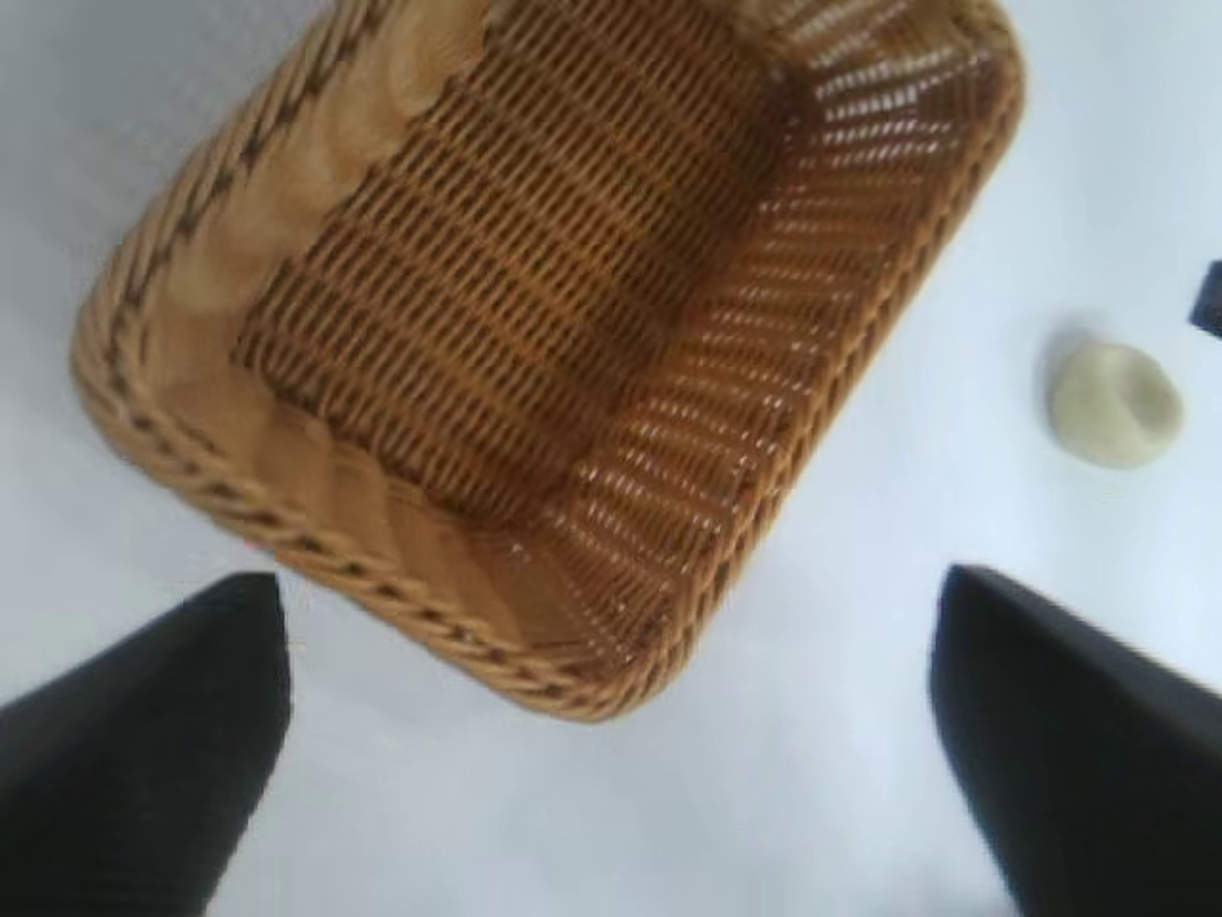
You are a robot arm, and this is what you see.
Prompt: The pastry at <1114, 404> width?
Response: 6.1 centimeters

Prompt: closer one? the basket at <411, 614> / the pastry at <1114, 404>
Response: the basket

